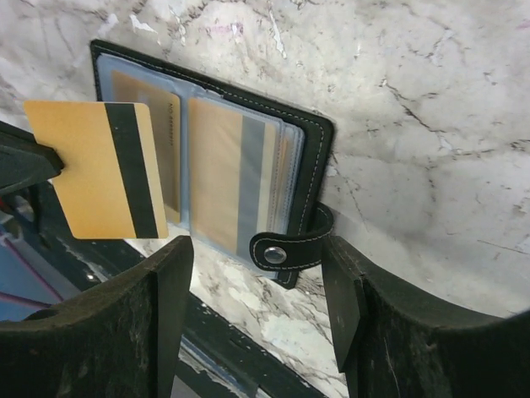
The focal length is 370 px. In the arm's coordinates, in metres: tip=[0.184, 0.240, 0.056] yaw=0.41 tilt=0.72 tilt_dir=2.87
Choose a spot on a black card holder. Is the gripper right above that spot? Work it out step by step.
Black card holder: pixel (285, 253)
Where the gripper would land: (270, 232)
Gap right in the image ≈ 0.005 m
Gap up in the image ≈ -0.010 m
Image right, in the arm's axes = (cos(yaw), sin(yaw)) = (cos(0.41), sin(0.41)) = (0.917, 0.399)
Image up, in the arm's axes = (-sin(yaw), cos(yaw)) = (-0.399, 0.917)
Move = gap right × image right + gap up × image up = 0.005 × (0.917, 0.399) + (-0.010) × (-0.399, 0.917) = (0.009, -0.007) m
Target = tip + move = (0.184, 0.240) + (0.009, -0.007) = (0.193, 0.233) m
Distance to move = √(0.009² + (-0.007)²) = 0.011 m
Lined up (within 0.02 m)? 0.011 < 0.02, so yes
